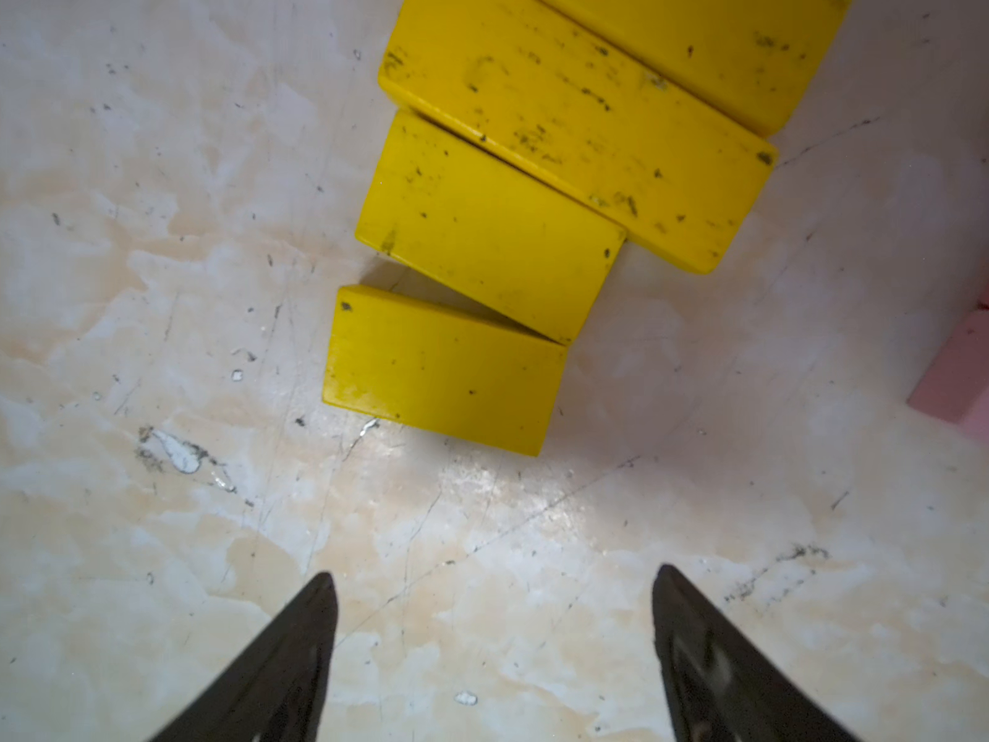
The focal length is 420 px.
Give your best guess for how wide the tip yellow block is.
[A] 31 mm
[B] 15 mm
A
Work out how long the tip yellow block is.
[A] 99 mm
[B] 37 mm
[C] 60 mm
C
